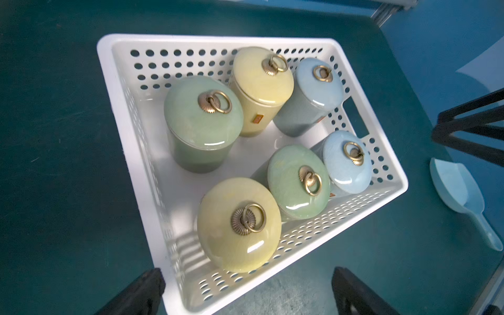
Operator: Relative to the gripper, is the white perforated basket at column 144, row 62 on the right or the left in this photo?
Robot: left
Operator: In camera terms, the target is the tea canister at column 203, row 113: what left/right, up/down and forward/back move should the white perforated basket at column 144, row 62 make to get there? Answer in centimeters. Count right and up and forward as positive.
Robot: [7.4, -6.2, -2.9]
